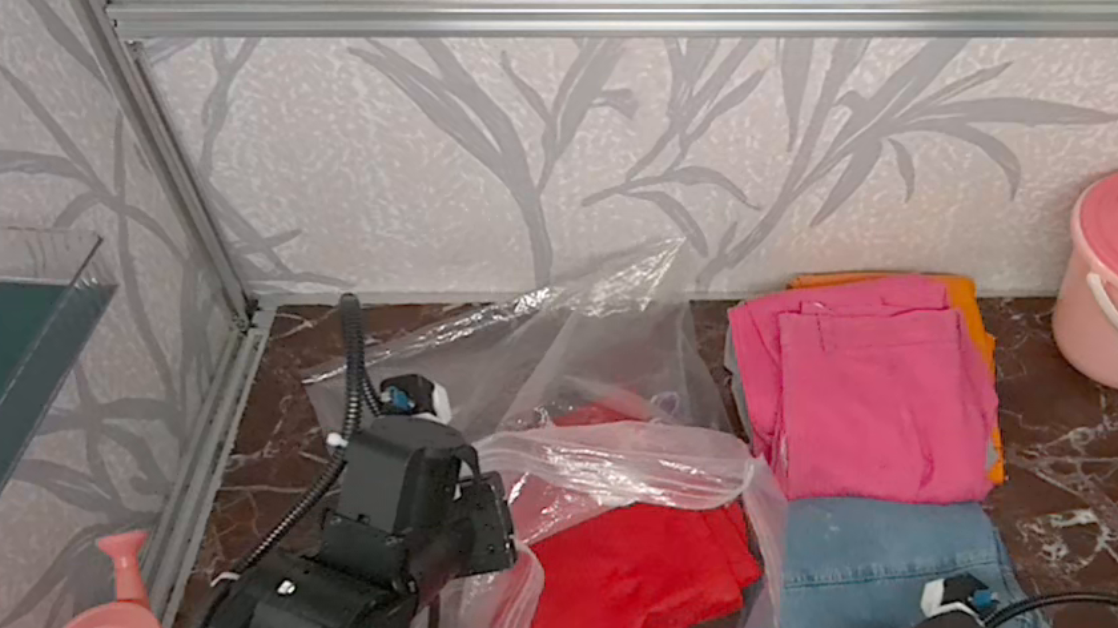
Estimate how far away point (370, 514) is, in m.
0.558
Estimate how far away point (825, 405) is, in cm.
102.1
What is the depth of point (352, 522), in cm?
56.1
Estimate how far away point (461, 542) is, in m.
0.659
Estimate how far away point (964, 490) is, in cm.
101.0
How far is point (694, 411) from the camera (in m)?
1.060
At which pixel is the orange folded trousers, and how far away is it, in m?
(973, 321), 1.152 m
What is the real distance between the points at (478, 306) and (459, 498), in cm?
57.9
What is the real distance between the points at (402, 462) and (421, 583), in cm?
8.8
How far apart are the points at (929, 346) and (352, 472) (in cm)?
68.9
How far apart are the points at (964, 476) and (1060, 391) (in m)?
0.240
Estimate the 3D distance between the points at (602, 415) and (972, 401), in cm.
40.1
